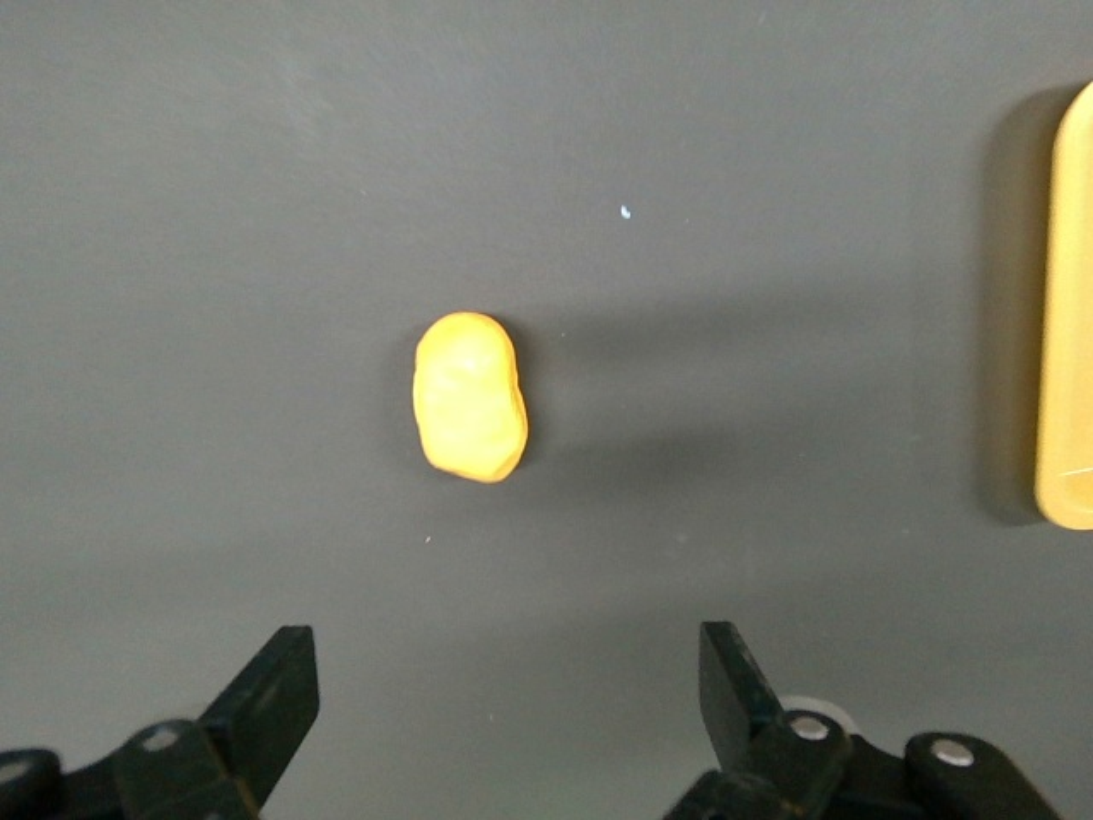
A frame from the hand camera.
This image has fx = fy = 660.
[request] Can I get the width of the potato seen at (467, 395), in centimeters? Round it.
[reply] Maybe 6 centimeters.
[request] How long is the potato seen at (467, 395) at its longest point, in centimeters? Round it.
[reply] Roughly 9 centimeters at its longest.
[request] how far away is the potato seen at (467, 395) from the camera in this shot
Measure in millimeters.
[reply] The depth is 337 millimeters.
